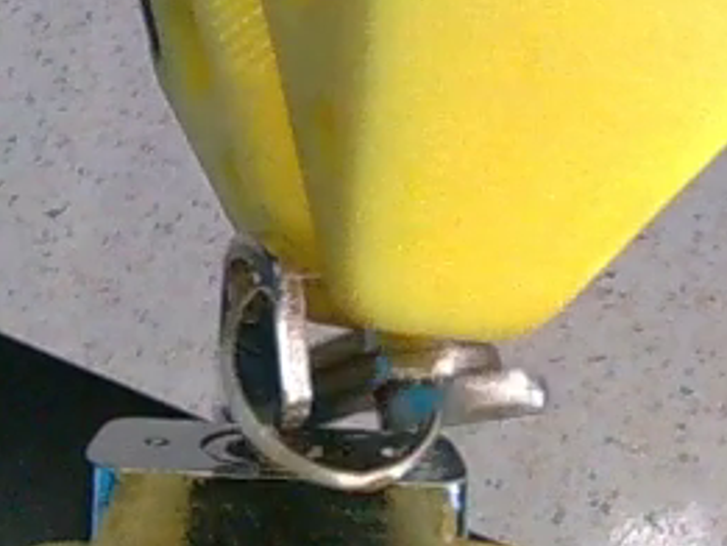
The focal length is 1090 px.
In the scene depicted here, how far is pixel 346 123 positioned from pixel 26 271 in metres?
0.296

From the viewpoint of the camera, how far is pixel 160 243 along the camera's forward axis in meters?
0.354

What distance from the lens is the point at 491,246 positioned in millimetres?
69

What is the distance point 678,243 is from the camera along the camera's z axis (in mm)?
393

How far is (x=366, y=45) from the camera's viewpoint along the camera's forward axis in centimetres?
5.9

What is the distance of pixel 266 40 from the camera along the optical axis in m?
0.084

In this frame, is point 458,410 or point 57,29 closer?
point 458,410

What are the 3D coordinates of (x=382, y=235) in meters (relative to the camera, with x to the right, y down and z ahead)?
(0.001, -0.002, 0.067)

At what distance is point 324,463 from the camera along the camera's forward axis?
3.19 inches

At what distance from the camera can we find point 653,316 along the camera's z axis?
37.4 cm

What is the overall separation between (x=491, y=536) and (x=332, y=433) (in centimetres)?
25.0

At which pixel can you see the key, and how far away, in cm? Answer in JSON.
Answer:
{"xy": [455, 380], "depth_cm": 8.4}

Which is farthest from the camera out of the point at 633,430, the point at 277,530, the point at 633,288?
the point at 633,288

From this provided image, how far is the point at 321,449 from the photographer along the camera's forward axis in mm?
82

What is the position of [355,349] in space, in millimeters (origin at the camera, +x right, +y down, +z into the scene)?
(-1, 6, 84)

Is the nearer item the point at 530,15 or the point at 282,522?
the point at 530,15

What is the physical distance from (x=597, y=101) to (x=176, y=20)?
45 mm
